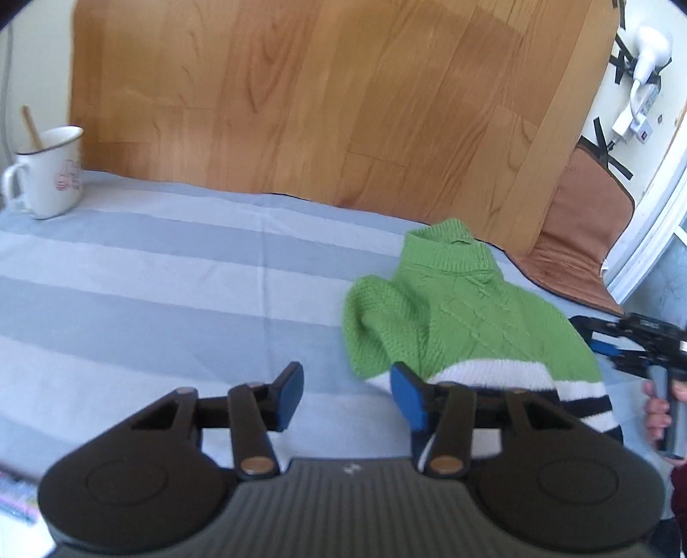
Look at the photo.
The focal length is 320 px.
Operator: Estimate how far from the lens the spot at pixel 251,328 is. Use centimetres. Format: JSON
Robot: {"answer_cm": 23.3}
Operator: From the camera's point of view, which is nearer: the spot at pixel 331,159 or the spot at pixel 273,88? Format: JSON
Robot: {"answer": "spot at pixel 273,88"}
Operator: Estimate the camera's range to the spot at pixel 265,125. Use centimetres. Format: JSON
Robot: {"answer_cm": 34.3}
